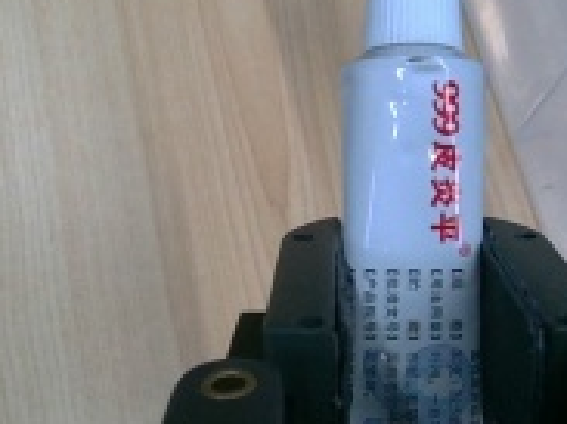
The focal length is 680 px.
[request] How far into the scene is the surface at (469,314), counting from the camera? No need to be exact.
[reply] 88 mm
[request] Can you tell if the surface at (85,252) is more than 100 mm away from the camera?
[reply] Yep
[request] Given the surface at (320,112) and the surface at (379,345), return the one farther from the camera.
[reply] The surface at (320,112)
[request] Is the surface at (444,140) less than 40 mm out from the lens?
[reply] Nope
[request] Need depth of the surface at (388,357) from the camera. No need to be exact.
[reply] 88 mm
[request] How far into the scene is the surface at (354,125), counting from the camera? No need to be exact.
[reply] 91 mm
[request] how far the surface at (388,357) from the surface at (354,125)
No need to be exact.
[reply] 31 mm
